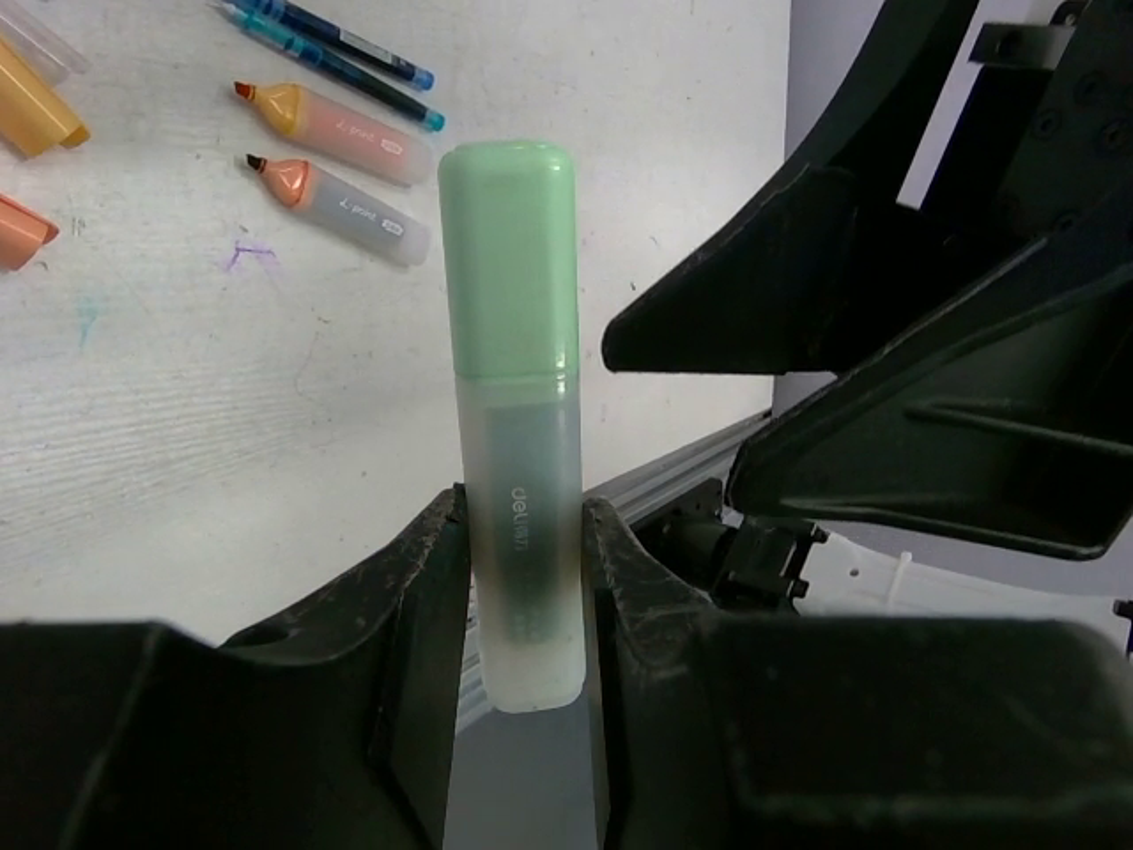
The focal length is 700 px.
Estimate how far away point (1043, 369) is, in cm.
12.7
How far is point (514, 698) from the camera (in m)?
0.146
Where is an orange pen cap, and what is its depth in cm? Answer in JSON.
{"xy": [29, 238], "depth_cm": 23.9}
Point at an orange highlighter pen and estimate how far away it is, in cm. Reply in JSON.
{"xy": [308, 190], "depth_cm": 32.1}
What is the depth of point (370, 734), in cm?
6.7
